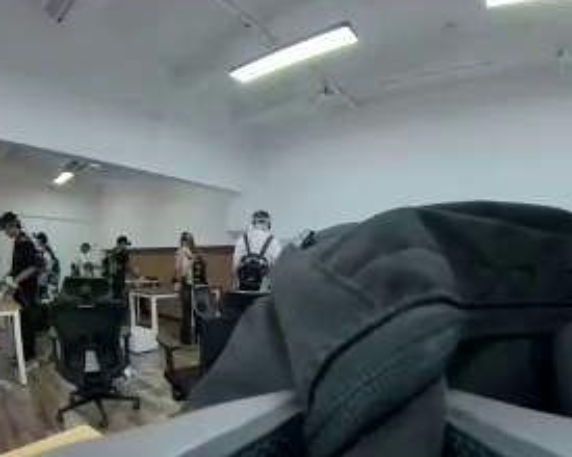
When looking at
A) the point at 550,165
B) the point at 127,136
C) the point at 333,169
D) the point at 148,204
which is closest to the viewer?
the point at 550,165

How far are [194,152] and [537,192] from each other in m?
3.89

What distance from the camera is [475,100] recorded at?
9.065 ft

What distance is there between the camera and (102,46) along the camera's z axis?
2.95 metres

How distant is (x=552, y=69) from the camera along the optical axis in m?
2.27

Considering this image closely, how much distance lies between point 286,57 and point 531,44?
235.1 centimetres

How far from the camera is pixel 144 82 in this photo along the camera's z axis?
3374mm

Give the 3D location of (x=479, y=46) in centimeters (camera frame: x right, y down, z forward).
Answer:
(179.1, -183.8, 243.0)

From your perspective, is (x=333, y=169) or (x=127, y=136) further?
(x=333, y=169)

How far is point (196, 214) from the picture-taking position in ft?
17.49

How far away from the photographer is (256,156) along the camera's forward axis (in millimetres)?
4542

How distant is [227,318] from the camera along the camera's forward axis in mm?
1660

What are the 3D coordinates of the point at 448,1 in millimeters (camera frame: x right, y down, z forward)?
(1253, -1964, 2067)

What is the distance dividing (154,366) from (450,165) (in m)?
4.06

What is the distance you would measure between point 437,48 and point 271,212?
2850mm

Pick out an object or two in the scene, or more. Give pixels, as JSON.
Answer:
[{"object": "backpack", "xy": [521, 283]}]

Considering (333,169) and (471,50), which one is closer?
(471,50)

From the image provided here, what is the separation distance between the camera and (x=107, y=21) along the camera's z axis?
9.183 ft
